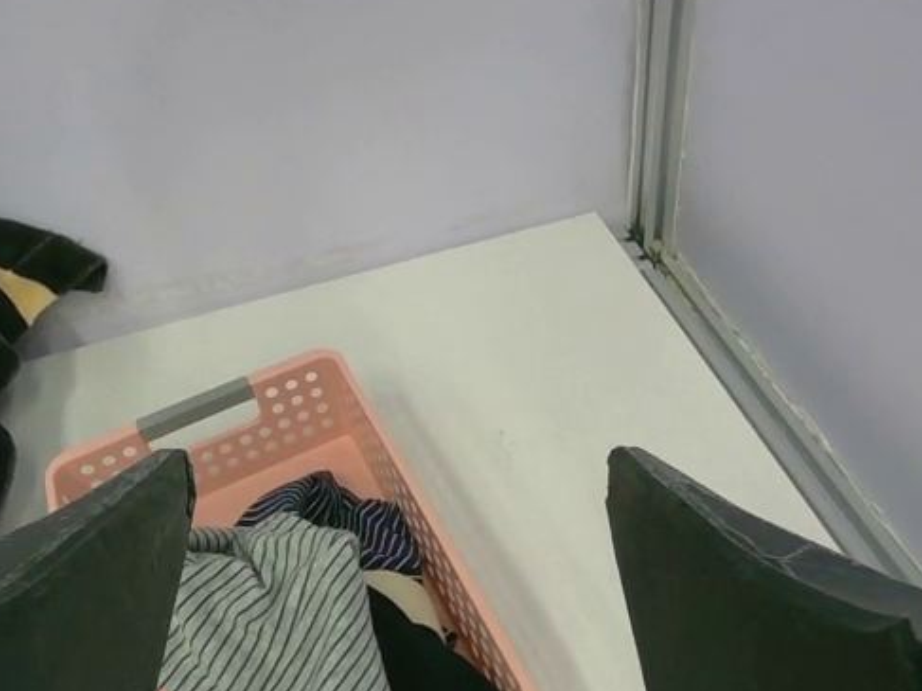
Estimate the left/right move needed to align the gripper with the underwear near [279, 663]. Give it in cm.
left 5.6 cm
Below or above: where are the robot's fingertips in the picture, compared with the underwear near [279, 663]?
above
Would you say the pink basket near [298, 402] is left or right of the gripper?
left
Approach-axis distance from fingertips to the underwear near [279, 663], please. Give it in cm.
5.0 cm
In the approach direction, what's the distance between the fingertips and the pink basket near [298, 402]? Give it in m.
0.268 m
